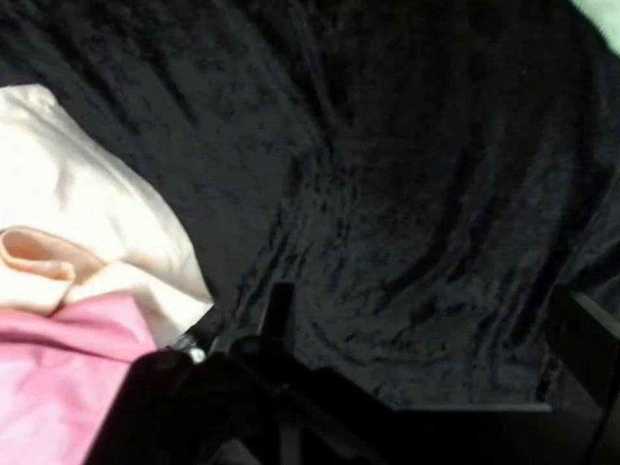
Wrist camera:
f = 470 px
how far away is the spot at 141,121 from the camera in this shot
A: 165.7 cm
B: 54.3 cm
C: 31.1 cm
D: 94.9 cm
C
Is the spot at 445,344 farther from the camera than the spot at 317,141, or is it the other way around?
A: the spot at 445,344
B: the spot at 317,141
A
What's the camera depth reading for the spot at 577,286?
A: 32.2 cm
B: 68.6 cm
A
